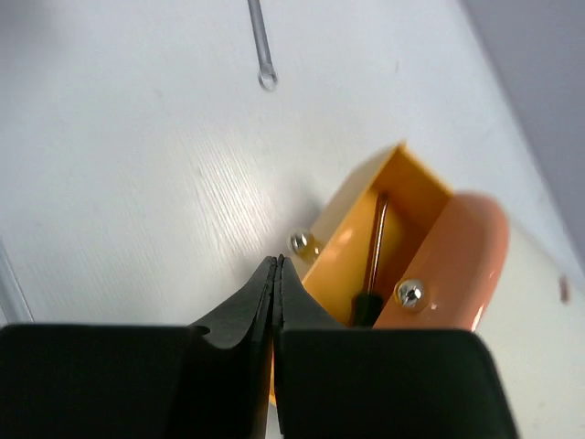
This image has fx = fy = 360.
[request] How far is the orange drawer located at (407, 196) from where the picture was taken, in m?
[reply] 0.334 metres
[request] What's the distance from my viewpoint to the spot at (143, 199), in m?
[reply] 0.396 metres
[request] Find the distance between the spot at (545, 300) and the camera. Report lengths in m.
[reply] 0.211 metres
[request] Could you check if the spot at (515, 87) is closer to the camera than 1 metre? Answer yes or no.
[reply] yes
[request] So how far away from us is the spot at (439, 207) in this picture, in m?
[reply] 0.311 metres
